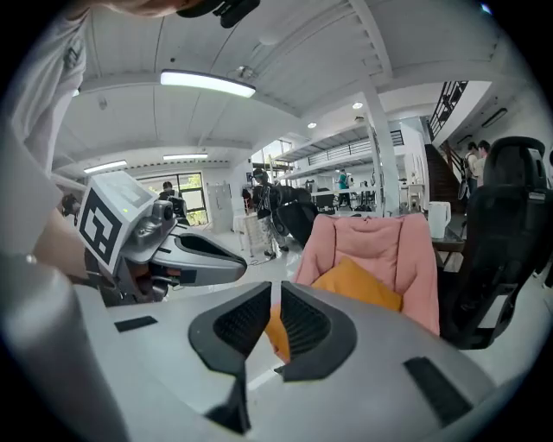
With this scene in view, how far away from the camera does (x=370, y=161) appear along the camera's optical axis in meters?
1.61

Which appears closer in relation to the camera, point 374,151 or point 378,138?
point 374,151

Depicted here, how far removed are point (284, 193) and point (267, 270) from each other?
1510mm

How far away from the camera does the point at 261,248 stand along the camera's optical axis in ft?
8.54

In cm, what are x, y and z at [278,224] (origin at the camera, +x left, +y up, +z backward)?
(-5.6, -9.9, -219.9)

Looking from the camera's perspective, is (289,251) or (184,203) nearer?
(184,203)

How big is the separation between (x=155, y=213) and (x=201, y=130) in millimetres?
3712

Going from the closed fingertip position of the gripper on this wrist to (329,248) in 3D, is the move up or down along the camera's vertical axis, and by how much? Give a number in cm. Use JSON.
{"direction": "down", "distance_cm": 11.6}

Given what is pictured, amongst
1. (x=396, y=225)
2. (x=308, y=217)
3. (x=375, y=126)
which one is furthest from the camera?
(x=375, y=126)

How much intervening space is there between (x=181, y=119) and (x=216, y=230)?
3.96 meters

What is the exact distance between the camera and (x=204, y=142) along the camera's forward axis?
9.972 ft

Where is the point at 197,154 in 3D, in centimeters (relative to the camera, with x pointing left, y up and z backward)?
(218.5, 182.6, -315.3)

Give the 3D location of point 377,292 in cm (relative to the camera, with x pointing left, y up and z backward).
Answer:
(-41.1, -29.6, -41.0)

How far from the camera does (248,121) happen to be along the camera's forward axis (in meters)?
2.71

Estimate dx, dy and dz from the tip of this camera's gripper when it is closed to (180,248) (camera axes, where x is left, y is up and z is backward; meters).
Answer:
(0.107, 0.018, -0.029)

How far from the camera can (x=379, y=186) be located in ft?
4.59

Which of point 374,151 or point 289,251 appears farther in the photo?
point 289,251

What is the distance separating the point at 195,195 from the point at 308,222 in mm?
5232

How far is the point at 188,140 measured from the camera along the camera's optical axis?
2.79 metres

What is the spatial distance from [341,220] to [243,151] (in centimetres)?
475.6

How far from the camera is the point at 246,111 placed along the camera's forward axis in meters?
2.32

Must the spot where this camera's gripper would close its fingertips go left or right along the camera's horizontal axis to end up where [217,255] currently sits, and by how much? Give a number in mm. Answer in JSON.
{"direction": "left", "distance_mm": 67}

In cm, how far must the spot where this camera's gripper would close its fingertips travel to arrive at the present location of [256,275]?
212.4

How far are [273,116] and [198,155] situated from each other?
7.571 feet

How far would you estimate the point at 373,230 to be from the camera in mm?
612

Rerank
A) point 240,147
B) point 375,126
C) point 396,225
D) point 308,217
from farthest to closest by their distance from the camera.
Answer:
point 240,147 → point 375,126 → point 308,217 → point 396,225

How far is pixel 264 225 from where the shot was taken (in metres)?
2.25
